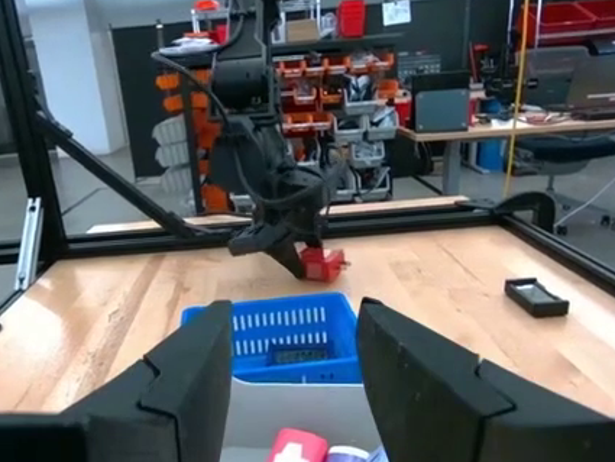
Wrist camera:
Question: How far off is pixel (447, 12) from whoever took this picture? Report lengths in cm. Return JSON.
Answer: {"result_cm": 445.4}

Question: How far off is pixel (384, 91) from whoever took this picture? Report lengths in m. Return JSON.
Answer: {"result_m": 2.289}

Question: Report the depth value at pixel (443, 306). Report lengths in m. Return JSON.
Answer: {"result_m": 0.528}

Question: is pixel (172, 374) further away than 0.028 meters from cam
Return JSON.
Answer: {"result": true}

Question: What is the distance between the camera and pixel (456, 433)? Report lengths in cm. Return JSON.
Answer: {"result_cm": 6.6}

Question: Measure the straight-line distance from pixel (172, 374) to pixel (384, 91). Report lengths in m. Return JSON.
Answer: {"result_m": 2.355}

